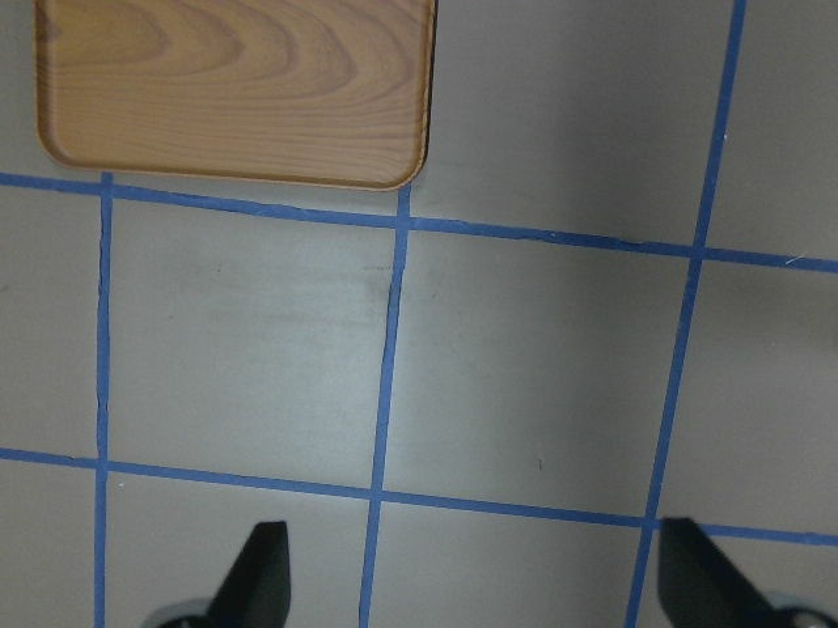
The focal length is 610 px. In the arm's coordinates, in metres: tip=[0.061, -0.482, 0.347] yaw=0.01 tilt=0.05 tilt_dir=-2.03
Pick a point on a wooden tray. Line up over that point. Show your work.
Wooden tray: at (278, 90)
Spot straight below the gripper: (447, 320)
Error right in the picture ≈ -0.131 m
Error up in the picture ≈ 0.185 m
Picture right, in the arm's axes = (cos(yaw), sin(yaw)) = (cos(0.01), sin(0.01)) = (1.000, 0.010)
Picture up, in the arm's axes = (-sin(yaw), cos(yaw)) = (-0.010, 1.000)
Move = error right × picture right + error up × picture up = -0.131 × (1.000, 0.010) + 0.185 × (-0.010, 1.000) = (-0.133, 0.184) m
Goal = tip + move = (0.061, -0.482) + (-0.133, 0.184) = (-0.072, -0.298) m
Distance to move = √((-0.133)² + 0.184²) = 0.227 m
Lined up before the move (within 0.02 m)? 0.227 ≥ 0.02, so no
